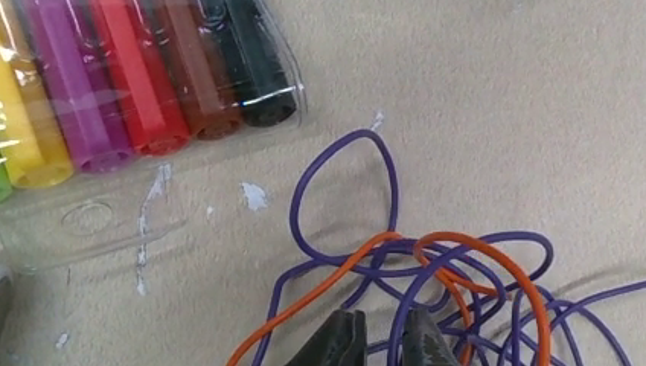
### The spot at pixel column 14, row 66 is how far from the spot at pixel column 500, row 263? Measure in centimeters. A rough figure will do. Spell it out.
Twelve centimetres.

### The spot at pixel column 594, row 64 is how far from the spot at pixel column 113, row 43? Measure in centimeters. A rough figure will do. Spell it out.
Thirteen centimetres.

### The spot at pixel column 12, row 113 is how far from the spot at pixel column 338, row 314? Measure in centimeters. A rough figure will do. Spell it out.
Eight centimetres.

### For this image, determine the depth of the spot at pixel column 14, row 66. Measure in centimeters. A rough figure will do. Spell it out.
Fourteen centimetres.

